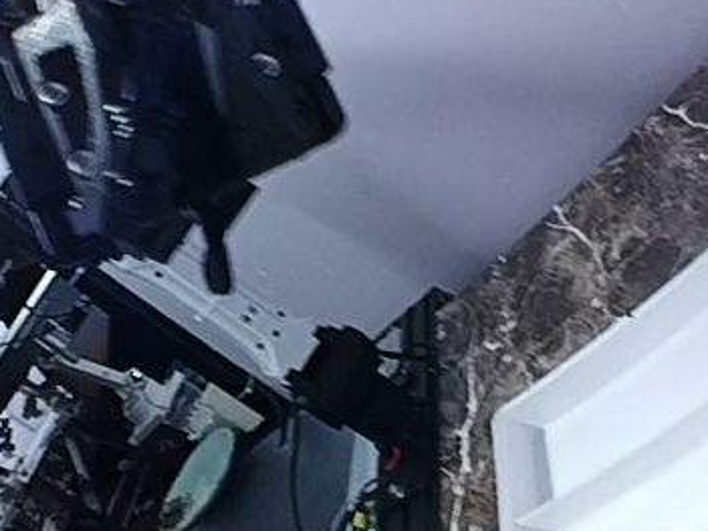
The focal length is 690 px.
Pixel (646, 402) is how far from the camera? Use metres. Around 0.450 metres
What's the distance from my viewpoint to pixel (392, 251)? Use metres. Around 0.844 metres
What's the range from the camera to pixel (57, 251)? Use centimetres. Around 19.5 centimetres
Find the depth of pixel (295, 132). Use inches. Around 7.3 inches
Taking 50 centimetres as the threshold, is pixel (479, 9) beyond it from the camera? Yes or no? Yes
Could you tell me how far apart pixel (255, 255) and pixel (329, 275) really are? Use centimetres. Around 9.7 centimetres
